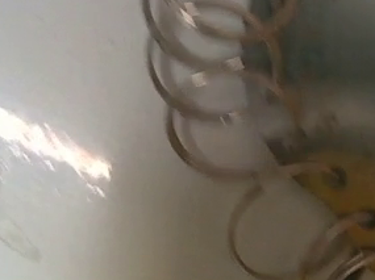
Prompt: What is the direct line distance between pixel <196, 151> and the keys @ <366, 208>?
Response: 3.3 cm

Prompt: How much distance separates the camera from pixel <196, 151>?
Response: 9.6 cm

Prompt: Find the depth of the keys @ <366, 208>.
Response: 9.4 cm

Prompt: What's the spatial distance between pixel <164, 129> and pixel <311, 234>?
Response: 3.4 cm

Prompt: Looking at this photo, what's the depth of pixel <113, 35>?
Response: 9.3 cm

